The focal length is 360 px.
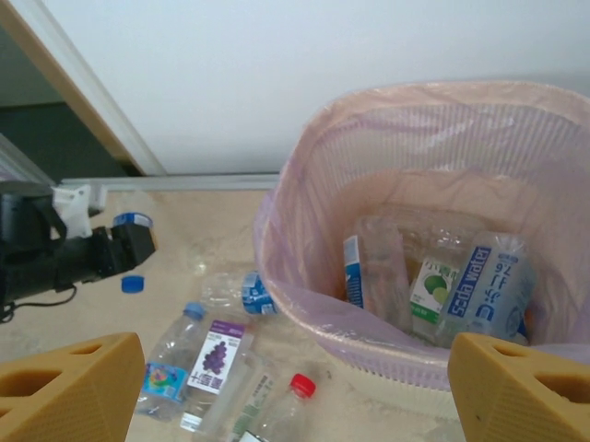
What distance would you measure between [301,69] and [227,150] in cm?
27.9

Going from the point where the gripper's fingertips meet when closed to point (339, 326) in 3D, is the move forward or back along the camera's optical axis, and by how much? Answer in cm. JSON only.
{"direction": "forward", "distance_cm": 12.0}

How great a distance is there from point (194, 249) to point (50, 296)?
295 millimetres

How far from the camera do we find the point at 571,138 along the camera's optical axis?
0.295 m

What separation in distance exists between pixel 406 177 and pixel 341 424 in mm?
312

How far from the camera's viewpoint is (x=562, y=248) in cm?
31.9

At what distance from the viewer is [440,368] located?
19.0cm

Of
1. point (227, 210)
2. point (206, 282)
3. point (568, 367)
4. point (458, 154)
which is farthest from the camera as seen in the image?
point (227, 210)

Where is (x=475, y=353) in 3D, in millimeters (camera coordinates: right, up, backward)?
(41, -30, -81)

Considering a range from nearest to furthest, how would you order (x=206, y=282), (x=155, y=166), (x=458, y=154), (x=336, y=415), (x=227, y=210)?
(x=458, y=154) < (x=336, y=415) < (x=206, y=282) < (x=227, y=210) < (x=155, y=166)

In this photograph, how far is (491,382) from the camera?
75 millimetres

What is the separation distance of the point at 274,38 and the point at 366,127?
1.001 ft

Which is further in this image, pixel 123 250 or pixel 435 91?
pixel 123 250

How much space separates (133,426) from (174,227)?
349 millimetres

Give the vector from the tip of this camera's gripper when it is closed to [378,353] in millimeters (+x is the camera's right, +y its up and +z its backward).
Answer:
(47, -41, -108)

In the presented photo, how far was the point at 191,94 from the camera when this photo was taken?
702mm

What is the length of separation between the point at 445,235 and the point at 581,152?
0.158 m

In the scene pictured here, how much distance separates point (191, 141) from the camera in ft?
2.664

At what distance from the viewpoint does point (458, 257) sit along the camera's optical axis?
0.424m

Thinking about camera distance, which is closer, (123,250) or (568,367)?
(568,367)

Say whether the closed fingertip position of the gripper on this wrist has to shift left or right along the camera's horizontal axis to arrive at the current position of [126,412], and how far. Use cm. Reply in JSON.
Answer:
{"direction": "left", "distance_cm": 4.1}

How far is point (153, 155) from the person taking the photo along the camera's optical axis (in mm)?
881

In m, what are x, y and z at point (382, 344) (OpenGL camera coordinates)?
(0.049, -0.070, -0.200)

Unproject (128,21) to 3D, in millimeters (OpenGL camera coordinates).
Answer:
(-274, 329, -600)

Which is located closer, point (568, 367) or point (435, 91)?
point (568, 367)

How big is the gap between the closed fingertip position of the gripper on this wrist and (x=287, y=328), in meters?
0.464

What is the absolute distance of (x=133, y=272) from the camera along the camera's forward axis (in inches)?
26.60
